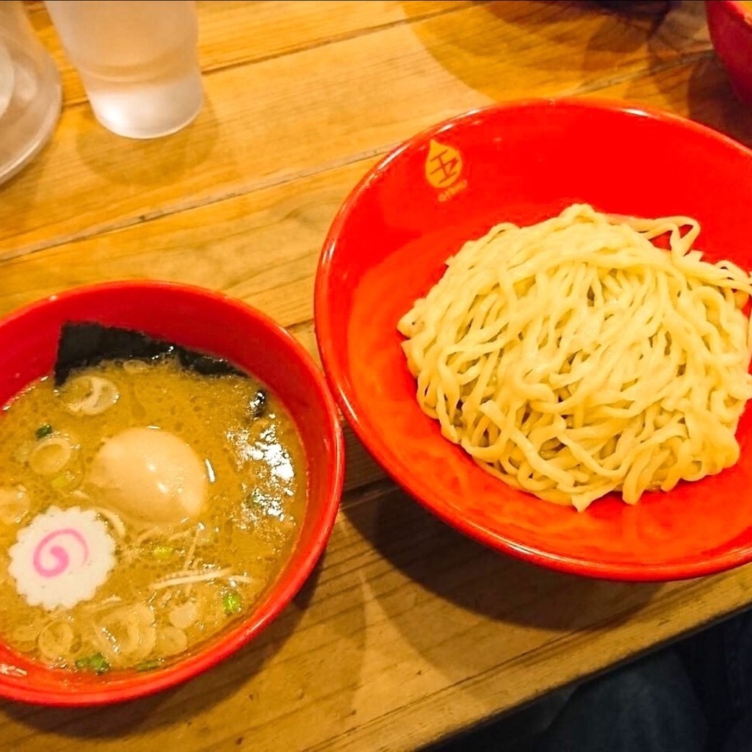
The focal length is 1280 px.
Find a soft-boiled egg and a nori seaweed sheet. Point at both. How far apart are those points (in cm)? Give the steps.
Soft-boiled egg: pixel (150, 476), depth ≈ 52.0 cm
Nori seaweed sheet: pixel (124, 347), depth ≈ 54.8 cm
Difference in the image plane ≈ 5.5 cm
Depth difference = 54.8 - 52.0 = 2.8 cm
Straight-line distance = √(difference in the image plane² + depth difference²) = √(5.5² + 2.8²) = 6.2 cm
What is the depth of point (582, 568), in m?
0.48
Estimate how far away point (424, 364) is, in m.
0.57
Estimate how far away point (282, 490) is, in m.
0.53
